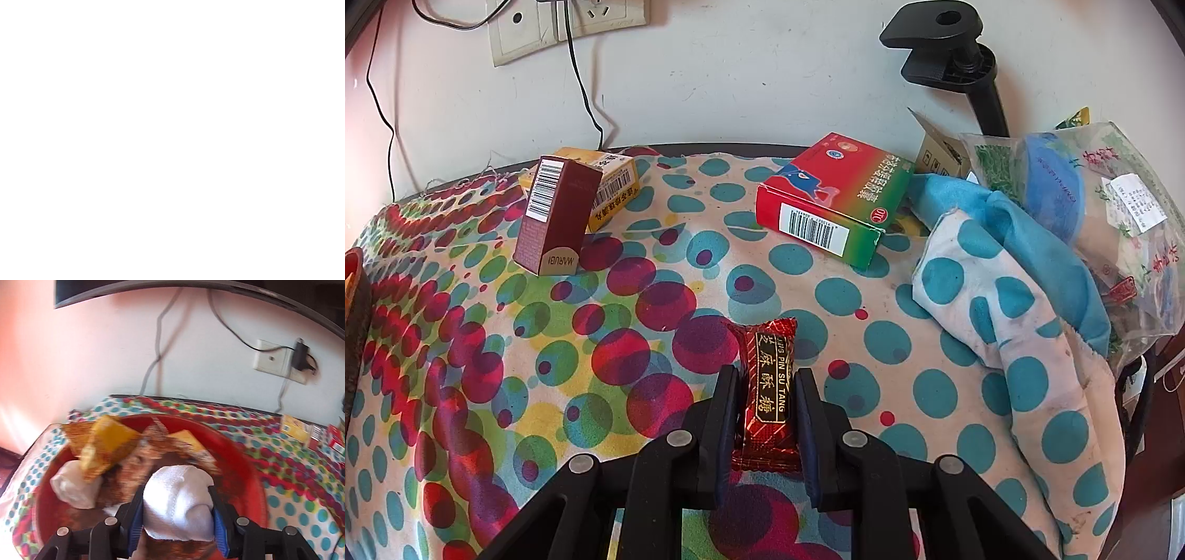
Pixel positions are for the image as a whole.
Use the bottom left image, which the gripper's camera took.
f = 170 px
Prompt: I need to know: is the rolled white sock at (179, 501) over 3.4 cm from the camera?
Response: Yes.

Prompt: Tell me which of the surface at (287, 383) and the red bowl at (249, 487) sits nearer to the lens.
Response: red bowl at (249, 487)

Prompt: please estimate depth for the yellow snack bag at (108, 444)
[centimeters]
Response: 22.2

Prompt: checking depth order, the surface at (251, 360) or the surface at (83, 399) nearer the camera?
Response: surface at (251, 360)

Prompt: distance camera the surface at (47, 373)
[centimeters]
Response: 49.1

Prompt: Could you tell me how far apart the rolled white sock at (179, 501) and the surface at (224, 359) really are? [centimeters]
Response: 39.7

